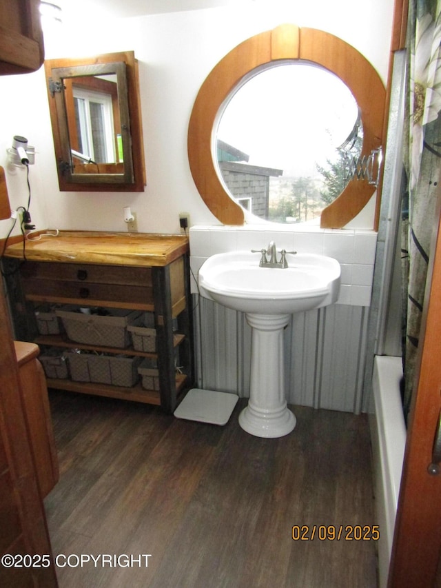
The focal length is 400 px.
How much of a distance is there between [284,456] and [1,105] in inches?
94.6

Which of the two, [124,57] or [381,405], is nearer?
[381,405]

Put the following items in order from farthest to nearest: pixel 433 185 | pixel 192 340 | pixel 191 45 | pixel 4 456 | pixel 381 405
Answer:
pixel 192 340, pixel 191 45, pixel 381 405, pixel 433 185, pixel 4 456

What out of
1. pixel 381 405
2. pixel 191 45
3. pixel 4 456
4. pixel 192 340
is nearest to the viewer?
pixel 4 456

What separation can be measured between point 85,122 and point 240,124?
87 centimetres

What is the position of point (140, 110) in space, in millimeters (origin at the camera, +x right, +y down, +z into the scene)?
(-435, -1002, 2170)

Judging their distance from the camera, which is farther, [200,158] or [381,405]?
[200,158]

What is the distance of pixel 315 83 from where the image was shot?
77.0 inches

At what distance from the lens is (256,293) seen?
5.38 feet

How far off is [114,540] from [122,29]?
2.39 metres

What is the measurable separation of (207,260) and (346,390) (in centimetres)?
107

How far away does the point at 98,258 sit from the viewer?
6.59 ft

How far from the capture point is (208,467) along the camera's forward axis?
186 centimetres

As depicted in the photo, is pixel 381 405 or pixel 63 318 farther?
pixel 63 318

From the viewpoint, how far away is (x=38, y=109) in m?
2.34

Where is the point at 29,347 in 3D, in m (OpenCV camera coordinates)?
(-0.67, 0.19, 1.39)

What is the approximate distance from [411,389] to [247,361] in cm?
105

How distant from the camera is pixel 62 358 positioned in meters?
2.33

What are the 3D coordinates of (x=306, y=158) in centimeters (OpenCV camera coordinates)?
(44, -70, 205)

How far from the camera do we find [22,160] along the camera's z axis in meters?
2.25

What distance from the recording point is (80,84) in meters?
2.17

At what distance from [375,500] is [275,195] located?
1.51m

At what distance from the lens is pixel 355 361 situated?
217cm
